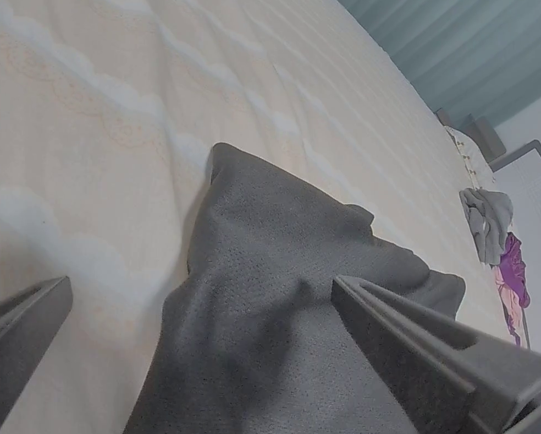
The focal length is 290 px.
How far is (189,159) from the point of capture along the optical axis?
0.447 feet

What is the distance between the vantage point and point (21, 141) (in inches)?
2.95

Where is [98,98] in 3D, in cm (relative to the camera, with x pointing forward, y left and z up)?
(10.4, 7.6, 5.1)

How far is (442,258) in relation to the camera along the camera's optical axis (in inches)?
16.07

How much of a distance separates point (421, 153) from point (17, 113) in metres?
0.67

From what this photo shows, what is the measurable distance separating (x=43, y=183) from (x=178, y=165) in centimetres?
6.3

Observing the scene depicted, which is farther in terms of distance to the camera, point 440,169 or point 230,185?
point 440,169

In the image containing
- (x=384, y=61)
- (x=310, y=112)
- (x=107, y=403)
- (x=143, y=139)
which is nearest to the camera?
(x=107, y=403)

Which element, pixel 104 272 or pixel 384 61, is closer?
pixel 104 272

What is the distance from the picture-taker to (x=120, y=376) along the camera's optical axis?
0.268 feet

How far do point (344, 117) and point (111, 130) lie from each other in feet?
0.92

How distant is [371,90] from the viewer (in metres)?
0.50

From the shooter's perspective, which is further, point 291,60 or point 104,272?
point 291,60

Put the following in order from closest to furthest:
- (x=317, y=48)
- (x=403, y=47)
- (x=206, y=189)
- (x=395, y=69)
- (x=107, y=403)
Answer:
(x=107, y=403) < (x=206, y=189) < (x=317, y=48) < (x=395, y=69) < (x=403, y=47)

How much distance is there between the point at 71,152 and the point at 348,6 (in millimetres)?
1603

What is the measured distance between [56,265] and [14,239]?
0.052 feet

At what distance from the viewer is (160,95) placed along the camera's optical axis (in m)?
0.13

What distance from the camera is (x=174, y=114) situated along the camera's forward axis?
13.7cm

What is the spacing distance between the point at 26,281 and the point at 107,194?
1.70 inches

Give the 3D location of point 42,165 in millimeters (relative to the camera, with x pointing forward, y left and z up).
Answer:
(80, 80, 15)

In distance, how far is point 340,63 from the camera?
42.6 cm

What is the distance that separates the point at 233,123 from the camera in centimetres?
17.2

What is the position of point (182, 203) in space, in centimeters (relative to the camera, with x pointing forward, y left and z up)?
(12.5, 3.9, 0.5)
